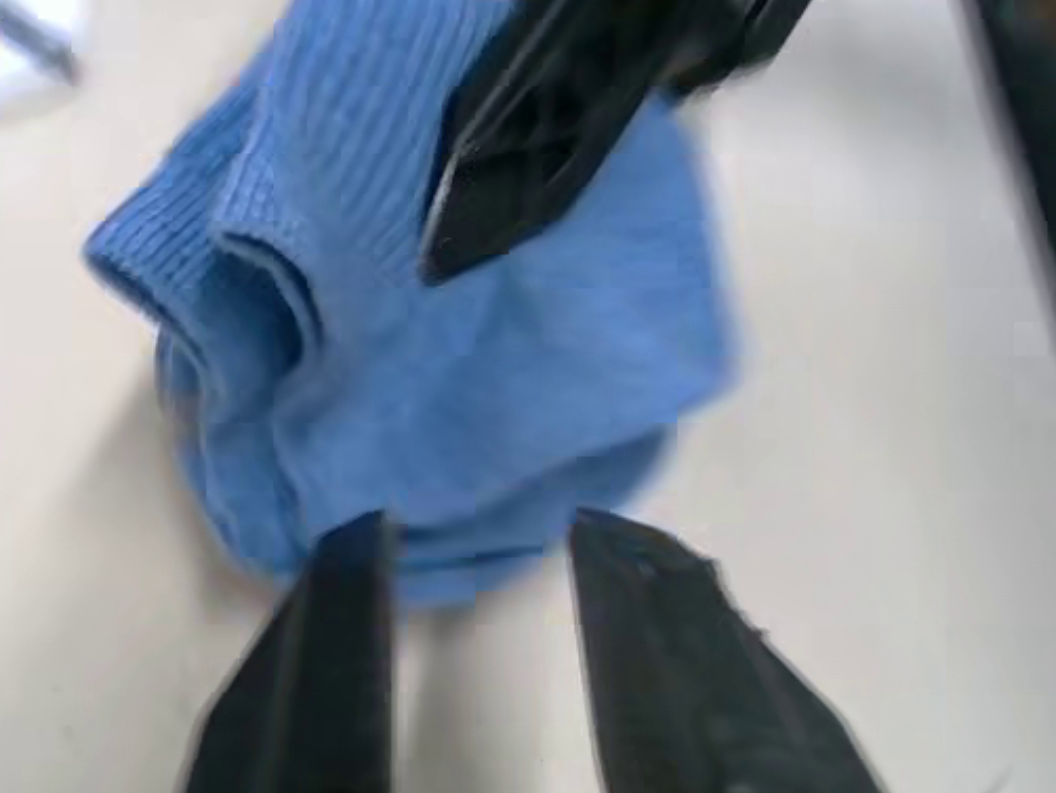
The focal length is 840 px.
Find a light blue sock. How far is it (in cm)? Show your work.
Location: (514, 394)
Endpoints: (193, 126), (638, 483)
Span in the image = √((638 - 193)² + (483 - 126)²) = 571 px
Actual span ≈ 8.3 cm
Depth = focal length · actual span / span in the image = 840 · 8.3 / 571 = 12.2 cm
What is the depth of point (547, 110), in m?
0.124
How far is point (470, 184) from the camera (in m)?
0.123
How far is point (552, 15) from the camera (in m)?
0.123
